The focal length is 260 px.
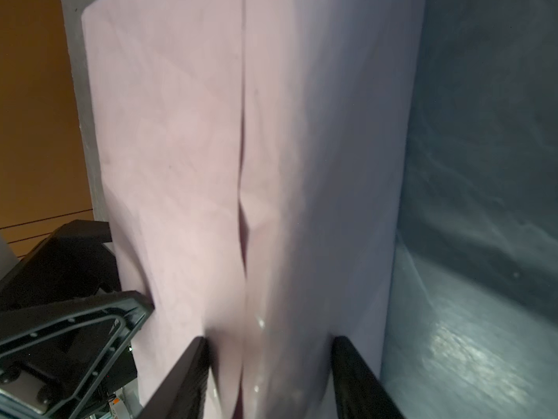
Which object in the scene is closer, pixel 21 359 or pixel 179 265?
pixel 179 265

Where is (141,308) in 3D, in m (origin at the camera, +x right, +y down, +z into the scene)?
(-0.067, 0.045, 0.127)

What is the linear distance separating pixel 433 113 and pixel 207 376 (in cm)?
11.9

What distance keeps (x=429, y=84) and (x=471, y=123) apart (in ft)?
0.06

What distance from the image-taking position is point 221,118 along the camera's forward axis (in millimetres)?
62

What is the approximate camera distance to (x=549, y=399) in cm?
9.3

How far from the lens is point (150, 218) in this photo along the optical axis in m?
0.11

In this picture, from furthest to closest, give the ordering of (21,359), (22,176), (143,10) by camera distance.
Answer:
(22,176)
(21,359)
(143,10)

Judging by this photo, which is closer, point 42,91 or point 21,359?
point 21,359

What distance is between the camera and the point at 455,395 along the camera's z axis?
0.373 ft

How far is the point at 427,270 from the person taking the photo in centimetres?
11.0

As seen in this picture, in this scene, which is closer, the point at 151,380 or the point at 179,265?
the point at 179,265

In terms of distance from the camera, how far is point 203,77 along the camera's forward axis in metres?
0.06

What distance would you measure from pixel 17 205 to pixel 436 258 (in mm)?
728

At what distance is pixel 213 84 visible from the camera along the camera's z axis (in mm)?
61

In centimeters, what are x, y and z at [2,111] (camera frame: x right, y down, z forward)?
(-49.6, -16.5, 45.0)

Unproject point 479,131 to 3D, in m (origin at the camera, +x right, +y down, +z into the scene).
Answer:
(0.067, -0.024, 0.089)

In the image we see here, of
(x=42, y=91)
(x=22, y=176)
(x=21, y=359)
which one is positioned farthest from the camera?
(x=22, y=176)

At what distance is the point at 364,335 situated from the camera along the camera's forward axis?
0.11m

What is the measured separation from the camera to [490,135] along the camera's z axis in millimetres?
88

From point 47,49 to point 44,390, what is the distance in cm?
56.7

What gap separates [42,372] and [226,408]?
0.11 metres

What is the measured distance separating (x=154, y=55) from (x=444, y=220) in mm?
112
